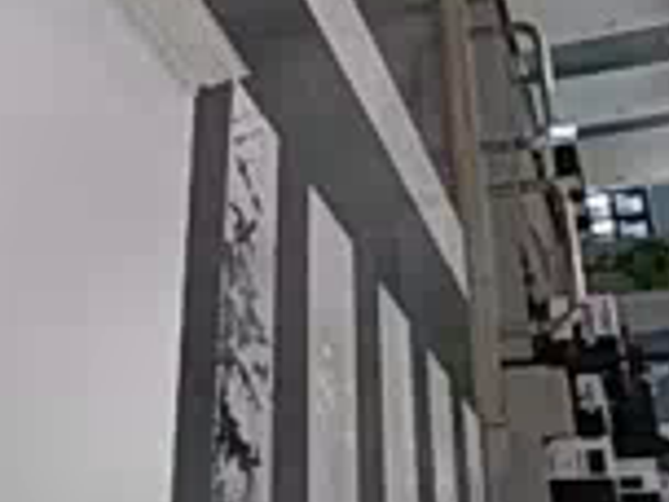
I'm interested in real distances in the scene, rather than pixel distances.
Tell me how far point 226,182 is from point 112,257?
2254 mm

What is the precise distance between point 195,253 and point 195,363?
0.935 feet

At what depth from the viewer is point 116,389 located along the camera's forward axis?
533 millimetres

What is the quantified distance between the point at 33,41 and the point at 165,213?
0.165 m

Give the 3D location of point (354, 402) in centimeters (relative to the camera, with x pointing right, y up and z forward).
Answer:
(5.7, -57.0, 377.8)

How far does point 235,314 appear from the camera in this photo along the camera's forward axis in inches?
107.39

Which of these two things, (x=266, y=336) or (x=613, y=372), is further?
(x=613, y=372)

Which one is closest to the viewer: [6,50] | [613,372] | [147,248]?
[6,50]

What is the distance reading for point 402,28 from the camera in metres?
5.979

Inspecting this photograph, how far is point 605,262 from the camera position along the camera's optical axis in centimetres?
1460.1

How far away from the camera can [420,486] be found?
15.130 ft

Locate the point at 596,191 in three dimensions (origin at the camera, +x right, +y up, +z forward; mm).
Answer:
(3720, 905, 14562)

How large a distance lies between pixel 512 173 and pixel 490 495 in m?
2.471

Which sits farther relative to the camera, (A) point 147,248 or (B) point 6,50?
(A) point 147,248

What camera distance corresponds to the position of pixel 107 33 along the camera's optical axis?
57.2 centimetres

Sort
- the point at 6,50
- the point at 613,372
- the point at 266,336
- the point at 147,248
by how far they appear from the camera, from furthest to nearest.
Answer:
1. the point at 613,372
2. the point at 266,336
3. the point at 147,248
4. the point at 6,50

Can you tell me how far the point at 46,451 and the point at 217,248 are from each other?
2192mm

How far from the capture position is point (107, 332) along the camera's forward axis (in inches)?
20.90

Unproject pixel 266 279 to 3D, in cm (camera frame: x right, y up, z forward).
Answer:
(-22.2, -8.6, 300.8)

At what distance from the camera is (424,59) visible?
6.555 m

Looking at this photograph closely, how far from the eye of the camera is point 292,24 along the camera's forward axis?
364.0 cm

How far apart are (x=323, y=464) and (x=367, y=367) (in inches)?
30.18
